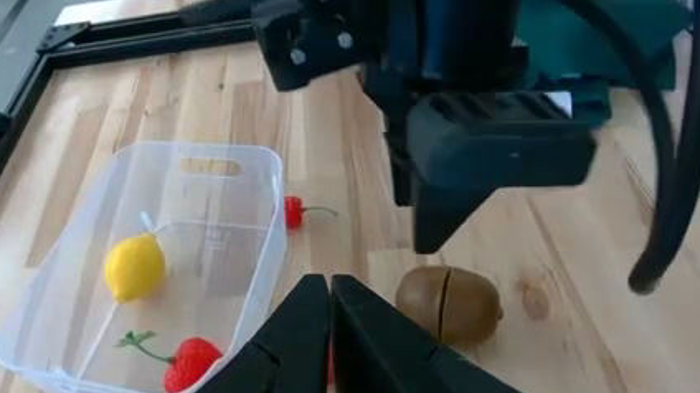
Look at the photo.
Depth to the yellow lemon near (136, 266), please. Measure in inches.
That's 15.7 inches.
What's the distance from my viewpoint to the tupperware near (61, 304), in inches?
It's 15.9 inches away.
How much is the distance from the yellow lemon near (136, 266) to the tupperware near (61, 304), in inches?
Estimated: 2.9 inches.
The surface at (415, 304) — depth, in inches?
13.8 inches from the camera.
